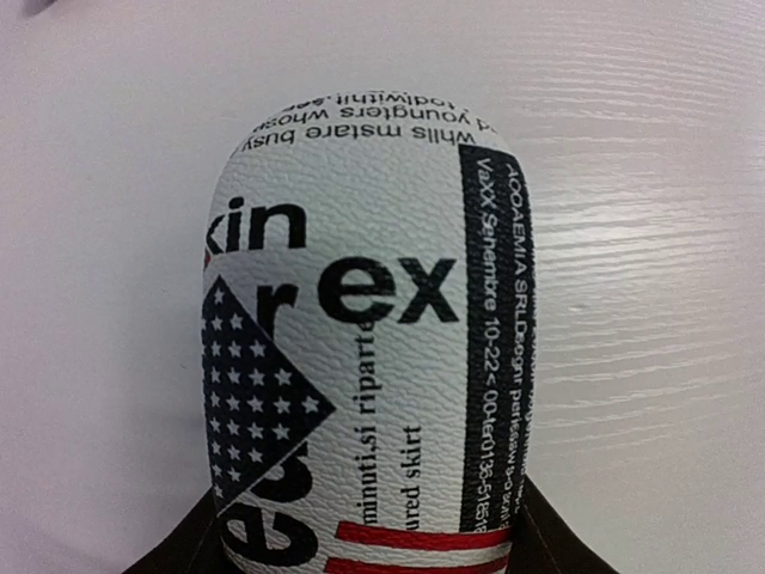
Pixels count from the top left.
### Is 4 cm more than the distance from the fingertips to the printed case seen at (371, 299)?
no

